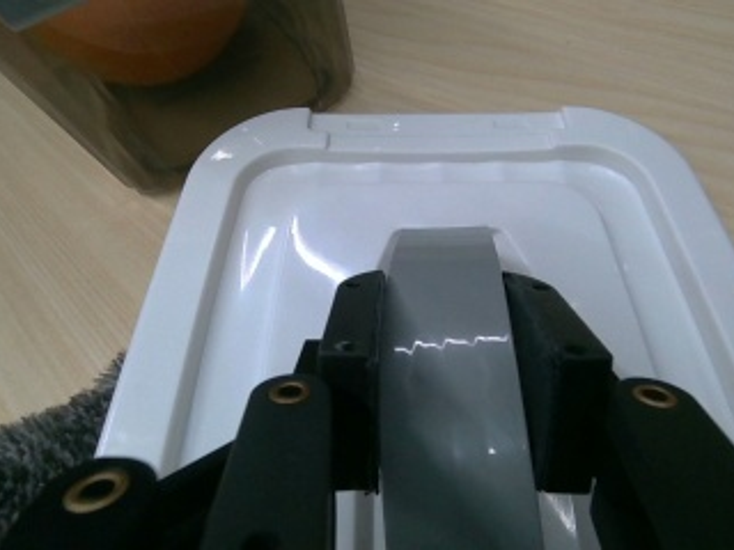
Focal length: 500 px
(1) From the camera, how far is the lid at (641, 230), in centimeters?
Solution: Roughly 15.3 centimeters
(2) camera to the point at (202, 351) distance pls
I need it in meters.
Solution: Roughly 0.116 meters
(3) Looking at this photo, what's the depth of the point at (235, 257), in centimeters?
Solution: Roughly 14.3 centimeters
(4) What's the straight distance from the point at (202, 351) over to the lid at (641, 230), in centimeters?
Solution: Roughly 13.3 centimeters
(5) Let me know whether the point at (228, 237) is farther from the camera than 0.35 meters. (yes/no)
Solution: No
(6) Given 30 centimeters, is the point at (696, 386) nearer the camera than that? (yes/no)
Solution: Yes
